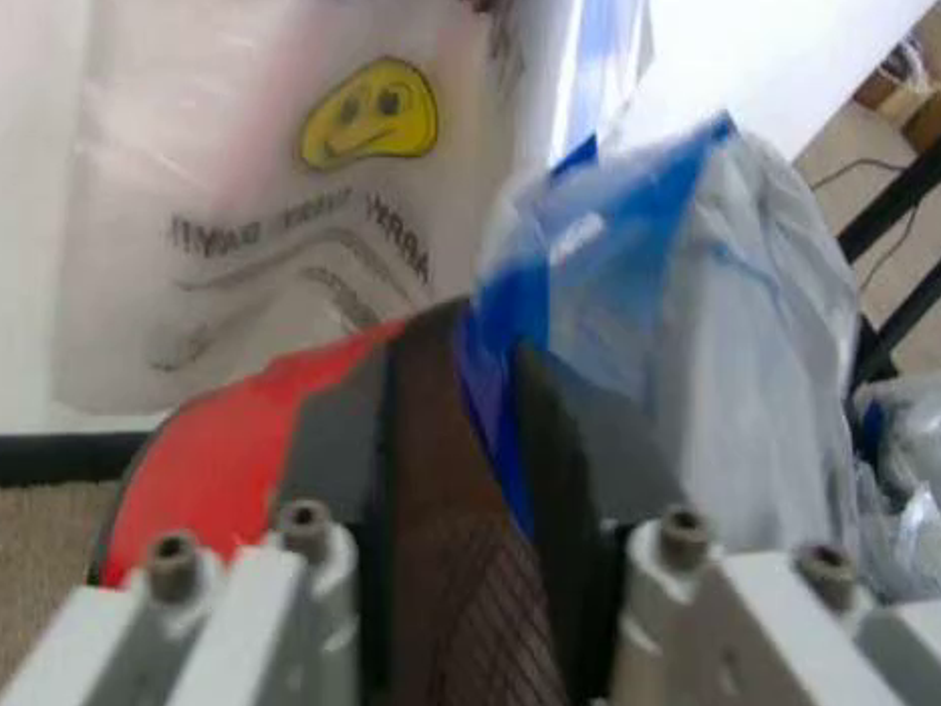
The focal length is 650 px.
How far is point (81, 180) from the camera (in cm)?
33.9
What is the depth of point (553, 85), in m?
0.301
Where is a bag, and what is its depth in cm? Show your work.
Position in the image: (321, 75)
Edge pixels: (75, 155), (559, 155)
Apparent size = 559 − 75 = 484 px
True size ≈ 24.3 cm
Depth = focal length × true size / apparent size = 650 × 24.3 / 484 = 32.6 cm
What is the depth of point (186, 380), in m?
0.435
